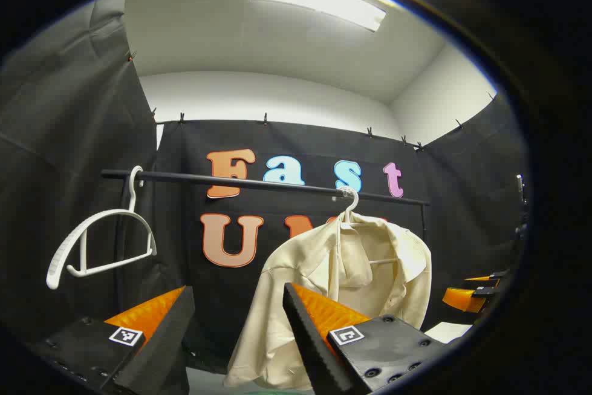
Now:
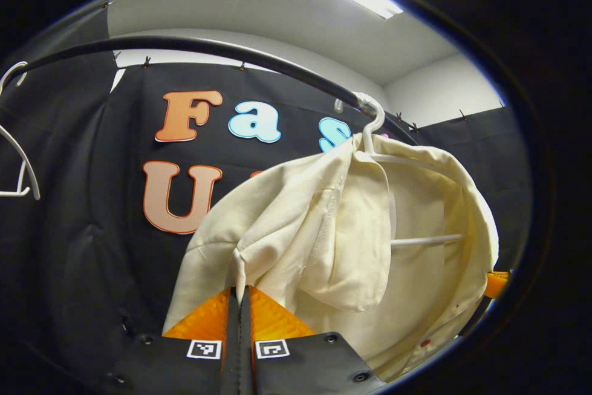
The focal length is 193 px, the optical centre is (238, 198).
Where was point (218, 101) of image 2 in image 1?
[252, 159]
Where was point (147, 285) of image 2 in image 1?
[205, 310]
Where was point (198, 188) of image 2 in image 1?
[246, 233]
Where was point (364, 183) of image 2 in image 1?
[349, 237]
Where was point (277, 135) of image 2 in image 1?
[302, 183]
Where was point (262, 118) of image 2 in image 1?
[288, 170]
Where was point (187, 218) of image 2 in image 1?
[239, 255]
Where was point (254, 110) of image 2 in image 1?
[282, 164]
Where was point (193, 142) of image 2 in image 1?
[237, 197]
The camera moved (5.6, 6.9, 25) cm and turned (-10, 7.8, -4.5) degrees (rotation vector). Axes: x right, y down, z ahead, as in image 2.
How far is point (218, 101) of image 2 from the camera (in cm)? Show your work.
Same point in image 1: (252, 159)
Lens distortion: too large to triangulate
Depth ≈ 81.4 cm
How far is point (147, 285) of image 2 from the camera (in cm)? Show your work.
Same point in image 1: (205, 310)
Lens distortion: too large to triangulate
Depth ≈ 73.7 cm
